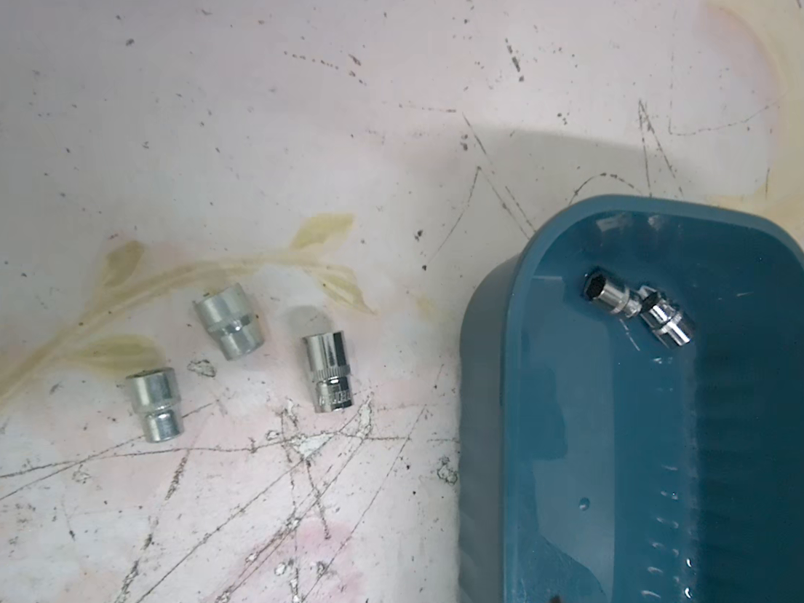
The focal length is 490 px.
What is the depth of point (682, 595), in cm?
26.3
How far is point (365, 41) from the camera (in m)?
0.213
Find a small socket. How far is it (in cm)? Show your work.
Position in the image: (153, 387)
Endpoints: (148, 370), (166, 439)
Apparent size = √((166 - 148)² + (439 - 370)²) = 71 px
True size ≈ 2.4 cm
Distance = focal length × true size / apparent size = 490 × 2.4 / 71 = 16.6 cm
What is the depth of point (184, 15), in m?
0.188
